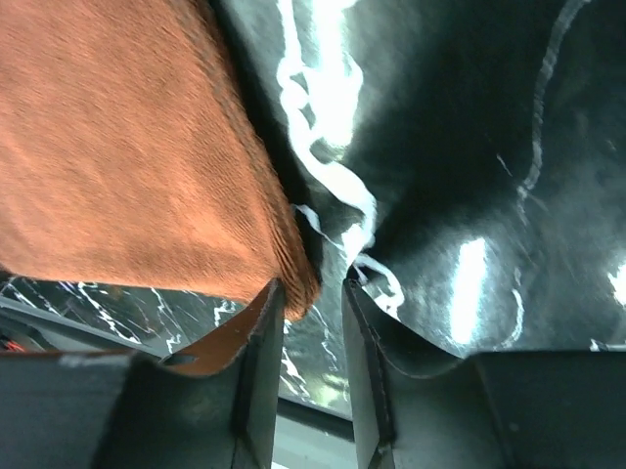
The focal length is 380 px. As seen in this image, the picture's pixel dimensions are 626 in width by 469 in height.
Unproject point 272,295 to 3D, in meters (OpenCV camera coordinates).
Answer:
(-0.014, 0.018, 0.123)

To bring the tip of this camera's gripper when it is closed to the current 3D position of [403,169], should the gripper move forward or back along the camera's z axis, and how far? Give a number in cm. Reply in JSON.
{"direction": "back", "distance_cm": 4.1}

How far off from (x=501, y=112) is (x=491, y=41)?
0.053ft

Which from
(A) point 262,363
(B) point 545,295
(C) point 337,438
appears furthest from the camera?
(C) point 337,438

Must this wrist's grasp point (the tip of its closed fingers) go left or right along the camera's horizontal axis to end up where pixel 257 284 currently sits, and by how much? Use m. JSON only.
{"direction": "left", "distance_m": 0.023}

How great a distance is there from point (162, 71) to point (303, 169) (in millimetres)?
51

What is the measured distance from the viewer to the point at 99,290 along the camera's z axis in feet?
0.846

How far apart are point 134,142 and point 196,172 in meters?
0.027

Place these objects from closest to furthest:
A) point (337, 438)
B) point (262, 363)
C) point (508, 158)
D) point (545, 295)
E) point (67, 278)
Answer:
point (262, 363) < point (508, 158) < point (545, 295) < point (67, 278) < point (337, 438)

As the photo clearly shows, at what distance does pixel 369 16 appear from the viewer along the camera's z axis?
0.280 ft

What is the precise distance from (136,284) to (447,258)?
0.163 m

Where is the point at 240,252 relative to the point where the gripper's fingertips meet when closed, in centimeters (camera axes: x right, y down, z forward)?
(-2.9, -1.4, 0.3)

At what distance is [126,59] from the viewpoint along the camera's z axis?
115 mm

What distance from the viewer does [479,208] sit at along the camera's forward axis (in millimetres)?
107

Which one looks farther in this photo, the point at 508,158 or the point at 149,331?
the point at 149,331

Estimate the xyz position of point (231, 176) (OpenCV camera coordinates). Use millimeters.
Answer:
(-28, -21, 127)

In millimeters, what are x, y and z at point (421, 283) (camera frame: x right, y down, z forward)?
(37, 16, 135)

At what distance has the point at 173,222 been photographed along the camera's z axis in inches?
6.24

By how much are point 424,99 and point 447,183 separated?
2.5cm

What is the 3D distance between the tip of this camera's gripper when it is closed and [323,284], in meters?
0.010

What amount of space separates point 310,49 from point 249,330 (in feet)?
0.235

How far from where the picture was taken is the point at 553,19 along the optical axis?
0.074 metres

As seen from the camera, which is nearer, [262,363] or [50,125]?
[262,363]

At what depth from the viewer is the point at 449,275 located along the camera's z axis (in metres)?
0.128

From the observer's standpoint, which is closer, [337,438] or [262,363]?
[262,363]

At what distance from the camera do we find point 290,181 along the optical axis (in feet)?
0.417

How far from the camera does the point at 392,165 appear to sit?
0.357 ft
